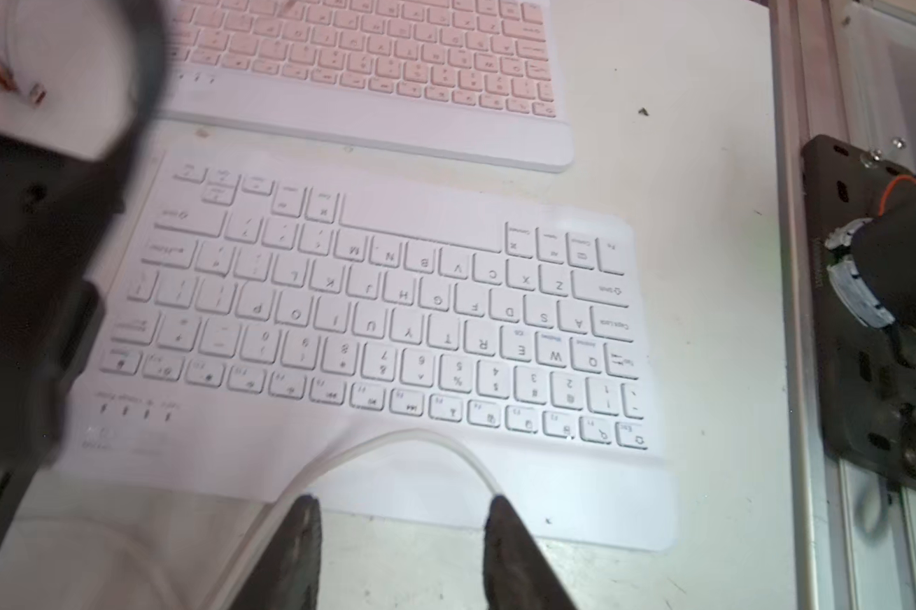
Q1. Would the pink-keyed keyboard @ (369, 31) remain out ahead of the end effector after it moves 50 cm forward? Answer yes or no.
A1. No.

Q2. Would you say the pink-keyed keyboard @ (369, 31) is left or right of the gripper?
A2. Left.

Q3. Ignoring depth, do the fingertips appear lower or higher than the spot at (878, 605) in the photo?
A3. Higher.

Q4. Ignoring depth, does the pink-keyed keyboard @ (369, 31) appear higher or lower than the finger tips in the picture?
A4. Higher.

